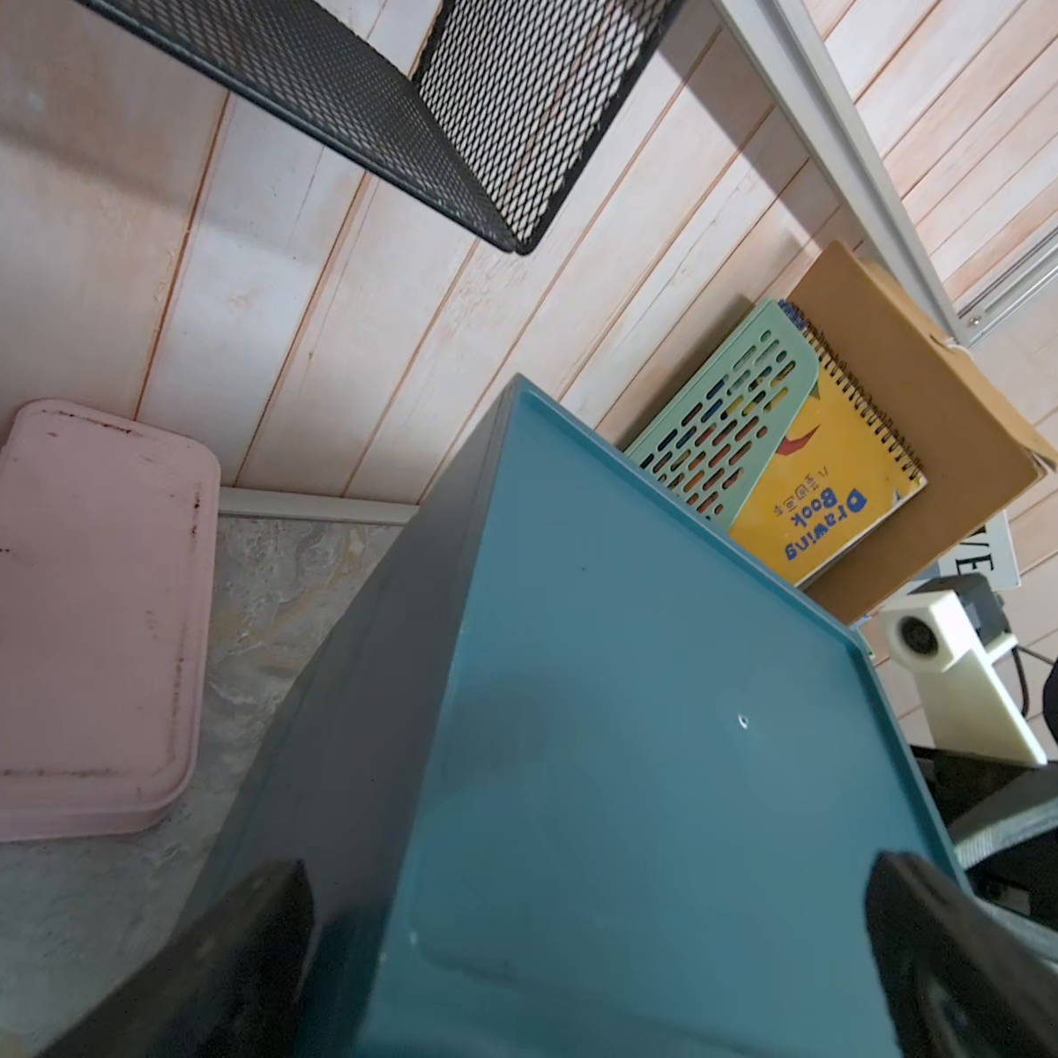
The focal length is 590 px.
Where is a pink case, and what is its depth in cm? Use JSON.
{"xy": [57, 624], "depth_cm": 24.9}
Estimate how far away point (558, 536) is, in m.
0.172
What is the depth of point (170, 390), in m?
0.336
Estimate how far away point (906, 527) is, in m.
0.427
